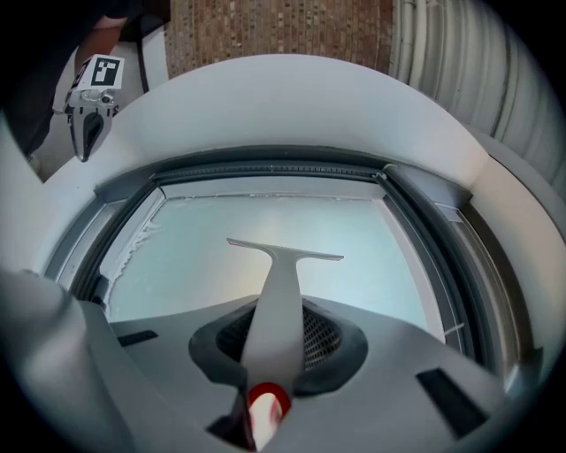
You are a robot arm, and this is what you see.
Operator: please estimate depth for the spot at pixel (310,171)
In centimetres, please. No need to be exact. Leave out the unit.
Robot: 33
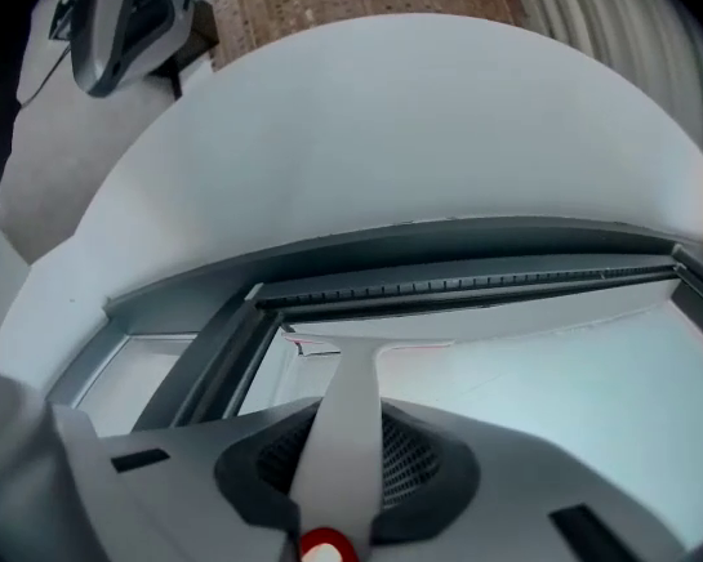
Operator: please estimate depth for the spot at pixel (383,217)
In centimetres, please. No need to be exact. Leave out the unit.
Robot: 23
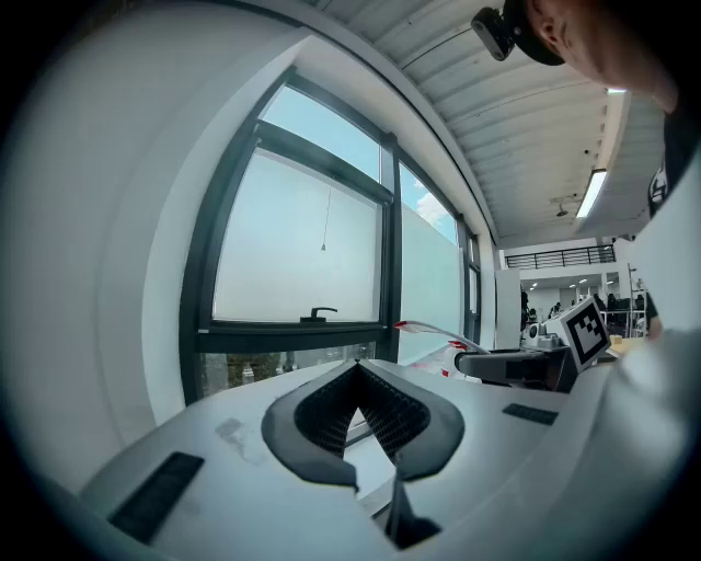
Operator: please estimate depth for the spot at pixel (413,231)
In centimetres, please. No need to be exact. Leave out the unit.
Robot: 127
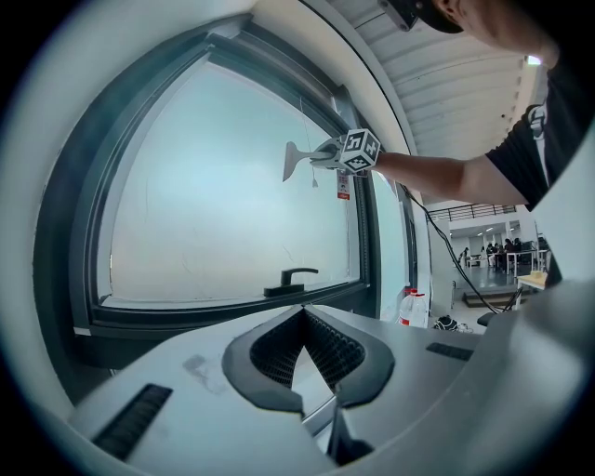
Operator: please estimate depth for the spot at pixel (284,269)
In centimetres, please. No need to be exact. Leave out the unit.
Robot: 39
